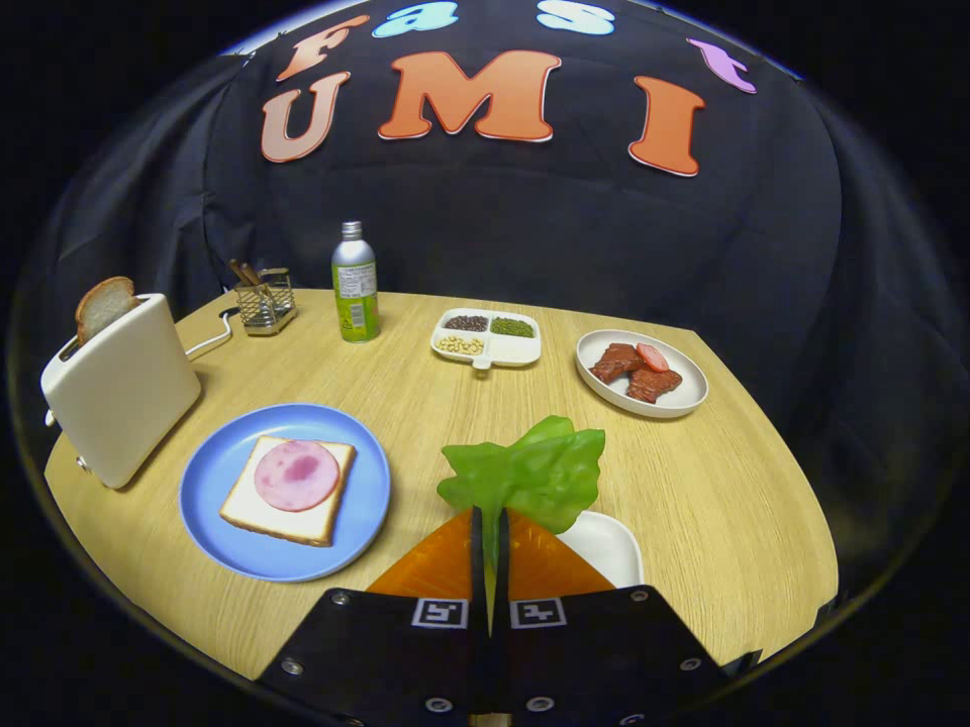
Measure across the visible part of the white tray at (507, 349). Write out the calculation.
Real span ≈ 16.5 cm
Edges: (432, 335), (541, 344)
Span in pixels = √((541 - 432)² + (344 - 335)²) = 109 px
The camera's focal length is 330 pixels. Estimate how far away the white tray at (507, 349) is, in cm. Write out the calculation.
Distance from the camera = focal length × real span / span in pixels = 330 × 16.5 / 109 = 50.0 cm
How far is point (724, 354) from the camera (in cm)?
72.5
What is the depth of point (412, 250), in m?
0.672
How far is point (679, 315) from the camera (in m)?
0.698
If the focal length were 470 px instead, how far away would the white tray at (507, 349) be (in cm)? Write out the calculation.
Distance from the camera = focal length × real span / span in pixels = 470 × 16.5 / 109 = 71.1 cm
